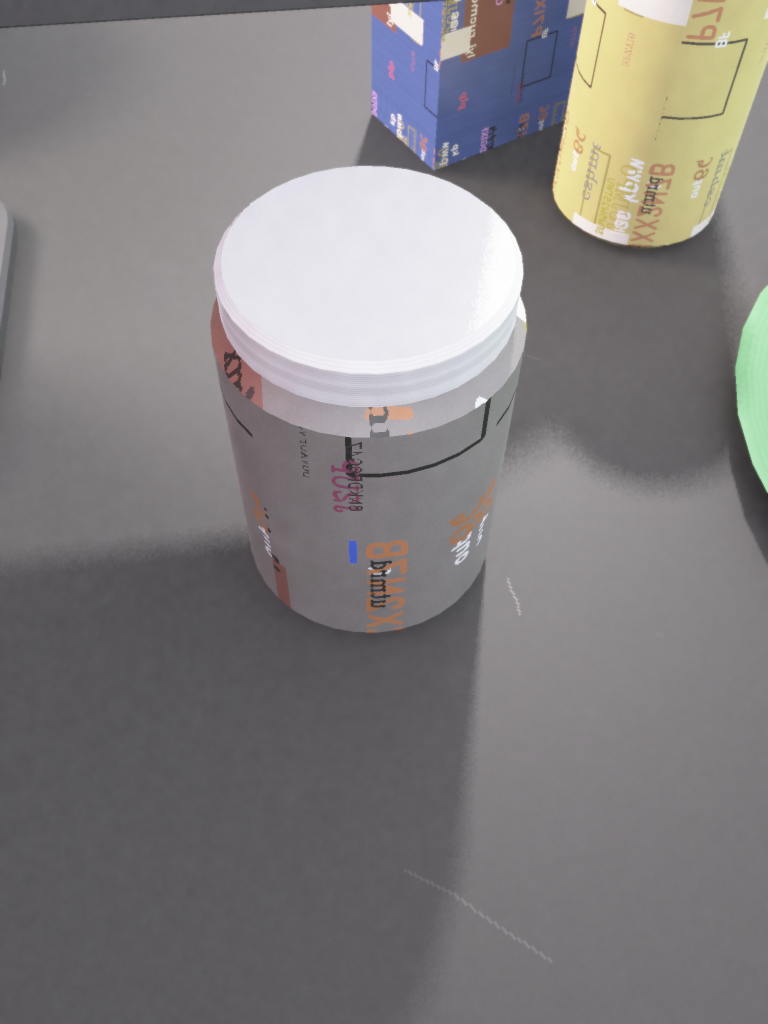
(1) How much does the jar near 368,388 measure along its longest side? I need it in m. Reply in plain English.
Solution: close to 0.137 metres
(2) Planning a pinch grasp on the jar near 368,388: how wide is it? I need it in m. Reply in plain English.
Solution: Around 0.076 metres across.
